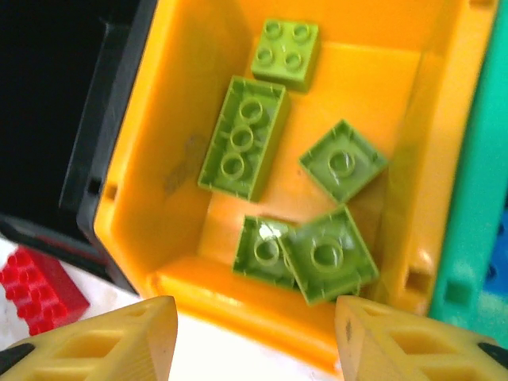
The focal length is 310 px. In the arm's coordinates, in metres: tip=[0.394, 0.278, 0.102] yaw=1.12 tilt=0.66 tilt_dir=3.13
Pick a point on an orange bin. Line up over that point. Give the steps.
Orange bin: pixel (398, 67)
Where the gripper would land: (297, 282)
Gap right in the picture: about 0.057 m
Gap up in the picture: about 0.114 m
Picture right, in the arm's axes = (cos(yaw), sin(yaw)) = (cos(1.12), sin(1.12)) = (0.436, 0.900)
Picture up, in the arm's axes = (-sin(yaw), cos(yaw)) = (-0.900, 0.436)
Move = gap right * picture right + gap up * picture up = 0.057 * (0.436, 0.900) + 0.114 * (-0.900, 0.436) = (-0.078, 0.101) m
New position = tip + move = (0.394, 0.278) + (-0.078, 0.101) = (0.316, 0.379) m
Distance to move = sqrt((-0.078)^2 + 0.101^2) = 0.128 m
Lined up before the move (within 0.02 m)? 0.128 >= 0.02, so no
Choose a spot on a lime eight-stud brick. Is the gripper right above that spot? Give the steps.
Lime eight-stud brick: pixel (259, 259)
Where the gripper would land: (297, 282)
Gap right in the picture: about -0.018 m
Gap up in the picture: about 0.011 m
Picture right, in the arm's axes = (cos(yaw), sin(yaw)) = (cos(1.12), sin(1.12)) = (0.436, 0.900)
Picture up, in the arm's axes = (-sin(yaw), cos(yaw)) = (-0.900, 0.436)
Move = gap right * picture right + gap up * picture up = -0.018 * (0.436, 0.900) + 0.011 * (-0.900, 0.436) = (-0.018, -0.011) m
New position = tip + move = (0.394, 0.278) + (-0.018, -0.011) = (0.376, 0.267) m
Distance to move = sqrt((-0.018)^2 + (-0.011)^2) = 0.021 m
Lined up (within 0.02 m)? 0.021 >= 0.02, so no
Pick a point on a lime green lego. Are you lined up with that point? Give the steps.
Lime green lego: pixel (252, 117)
Where the gripper would land: (297, 282)
Gap right in the picture: about -0.022 m
Gap up in the picture: about 0.089 m
Picture right, in the arm's axes = (cos(yaw), sin(yaw)) = (cos(1.12), sin(1.12)) = (0.436, 0.900)
Picture up, in the arm's axes = (-sin(yaw), cos(yaw)) = (-0.900, 0.436)
Move = gap right * picture right + gap up * picture up = -0.022 * (0.436, 0.900) + 0.089 * (-0.900, 0.436) = (-0.090, 0.019) m
New position = tip + move = (0.394, 0.278) + (-0.090, 0.019) = (0.304, 0.297) m
Distance to move = sqrt((-0.090)^2 + 0.019^2) = 0.092 m
Lined up (within 0.02 m)? 0.092 >= 0.02, so no
